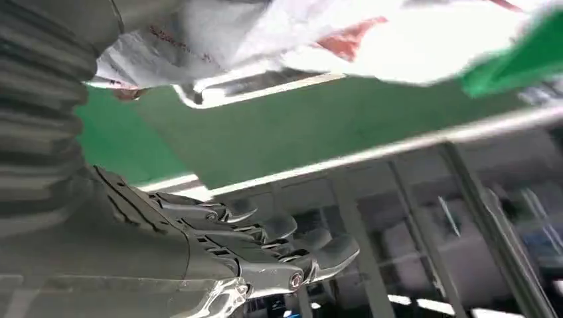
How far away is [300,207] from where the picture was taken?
296.3 cm

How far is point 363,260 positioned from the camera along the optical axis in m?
2.72

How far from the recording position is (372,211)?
9.652 ft

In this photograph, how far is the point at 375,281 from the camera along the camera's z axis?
2.65 metres

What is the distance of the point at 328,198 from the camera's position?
9.738 feet

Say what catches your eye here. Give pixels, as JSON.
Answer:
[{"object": "parcel", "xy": [265, 40]}]
